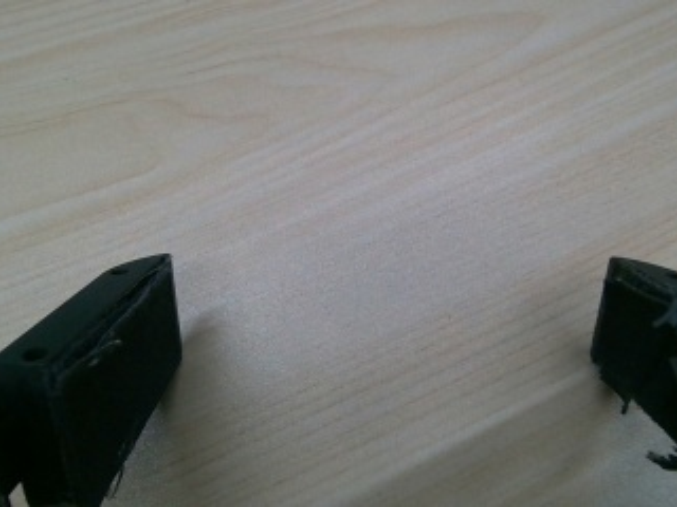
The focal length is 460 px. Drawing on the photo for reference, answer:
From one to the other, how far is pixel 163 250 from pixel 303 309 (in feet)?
0.12

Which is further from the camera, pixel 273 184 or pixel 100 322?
pixel 273 184

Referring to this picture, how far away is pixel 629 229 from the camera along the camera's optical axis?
111mm

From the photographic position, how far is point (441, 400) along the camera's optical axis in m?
0.10

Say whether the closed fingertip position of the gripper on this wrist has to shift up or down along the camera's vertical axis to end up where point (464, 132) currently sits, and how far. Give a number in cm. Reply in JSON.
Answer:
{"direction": "up", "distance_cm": 4.1}

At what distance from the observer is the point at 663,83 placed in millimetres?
133

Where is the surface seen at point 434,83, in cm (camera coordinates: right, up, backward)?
(2.8, 5.0, -13.5)

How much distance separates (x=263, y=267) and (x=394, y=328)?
34mm

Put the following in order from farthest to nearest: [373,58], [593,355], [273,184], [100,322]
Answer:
[373,58] > [273,184] > [593,355] > [100,322]

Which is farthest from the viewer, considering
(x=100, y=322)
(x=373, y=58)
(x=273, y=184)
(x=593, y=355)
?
(x=373, y=58)

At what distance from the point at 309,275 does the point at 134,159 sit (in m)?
0.06

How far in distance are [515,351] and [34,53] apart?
163 millimetres

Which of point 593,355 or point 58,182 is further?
point 58,182

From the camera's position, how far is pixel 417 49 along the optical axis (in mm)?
141

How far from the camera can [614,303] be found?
8.1 centimetres

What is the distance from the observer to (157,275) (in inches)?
3.21

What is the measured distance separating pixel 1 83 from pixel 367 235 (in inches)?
4.75

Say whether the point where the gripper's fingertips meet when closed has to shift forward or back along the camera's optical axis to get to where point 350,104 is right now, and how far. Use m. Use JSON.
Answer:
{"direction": "forward", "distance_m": 0.018}

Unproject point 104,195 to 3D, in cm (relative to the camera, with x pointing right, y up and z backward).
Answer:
(-6.0, 1.5, -11.9)

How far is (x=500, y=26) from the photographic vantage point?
0.14 meters

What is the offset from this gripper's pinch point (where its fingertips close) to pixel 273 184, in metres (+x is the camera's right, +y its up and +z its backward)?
(-0.028, 0.025, -0.006)

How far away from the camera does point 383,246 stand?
0.364ft

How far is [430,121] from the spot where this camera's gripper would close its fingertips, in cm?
4.9

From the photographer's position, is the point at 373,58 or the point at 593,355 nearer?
the point at 593,355

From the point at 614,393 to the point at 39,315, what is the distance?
0.417 feet

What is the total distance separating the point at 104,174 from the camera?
122 millimetres

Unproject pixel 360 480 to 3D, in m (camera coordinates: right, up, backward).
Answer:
(0.004, -0.044, -0.088)
